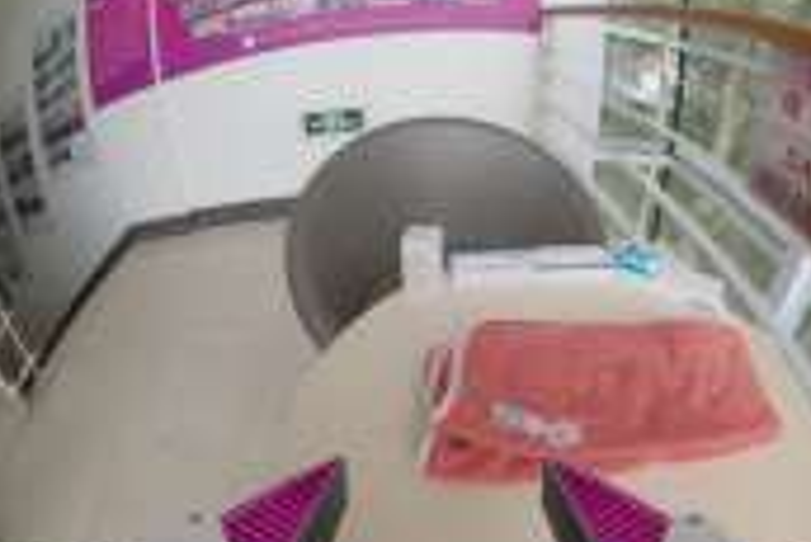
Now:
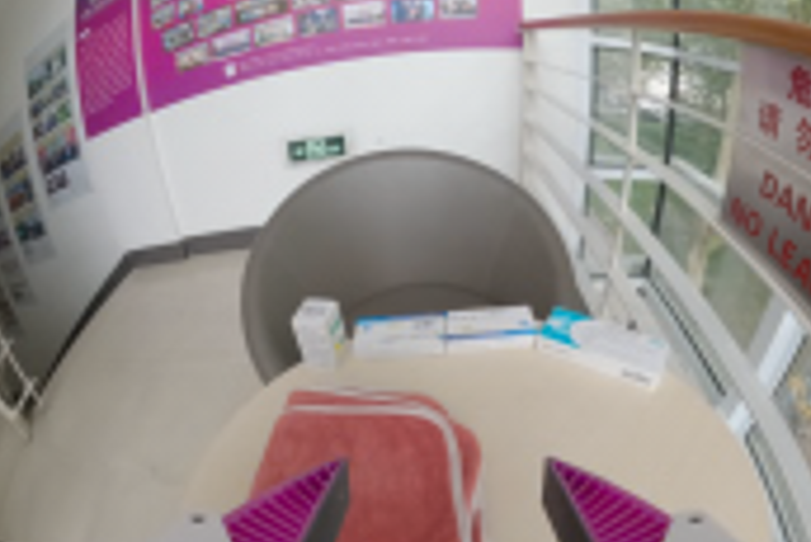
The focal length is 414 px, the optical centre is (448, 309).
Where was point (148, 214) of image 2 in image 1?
[155, 186]
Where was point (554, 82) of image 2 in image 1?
[570, 65]
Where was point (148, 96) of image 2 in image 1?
[161, 67]
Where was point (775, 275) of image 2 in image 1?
[798, 232]
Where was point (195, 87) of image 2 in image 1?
[211, 58]
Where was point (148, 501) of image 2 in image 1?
[164, 474]
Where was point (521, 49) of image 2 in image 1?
[539, 33]
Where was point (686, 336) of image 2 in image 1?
hidden
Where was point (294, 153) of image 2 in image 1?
[310, 125]
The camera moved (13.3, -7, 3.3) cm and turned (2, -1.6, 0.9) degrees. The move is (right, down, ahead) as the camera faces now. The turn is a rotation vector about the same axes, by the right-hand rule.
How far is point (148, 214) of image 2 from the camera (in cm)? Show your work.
In image 1: (155, 186)
Lens distortion: too large to triangulate
Depth ≈ 220.5 cm
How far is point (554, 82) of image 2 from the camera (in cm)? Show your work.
In image 1: (570, 65)
Lens distortion: too large to triangulate
Depth ≈ 187.8 cm
